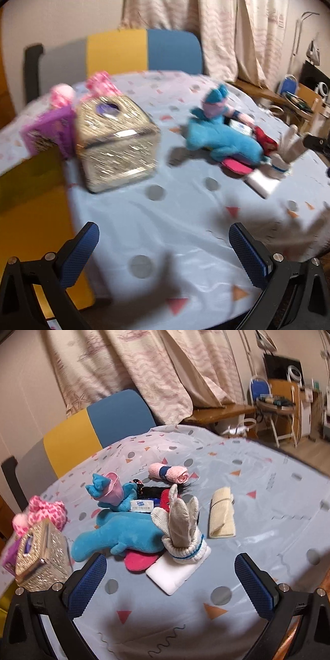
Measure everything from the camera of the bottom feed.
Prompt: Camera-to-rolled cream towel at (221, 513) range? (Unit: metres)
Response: Roughly 0.252 m.

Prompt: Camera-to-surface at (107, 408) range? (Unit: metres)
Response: Roughly 0.857 m.

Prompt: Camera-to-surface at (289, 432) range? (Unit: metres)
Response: Roughly 1.292 m.

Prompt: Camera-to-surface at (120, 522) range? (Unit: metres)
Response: Roughly 0.268 m.

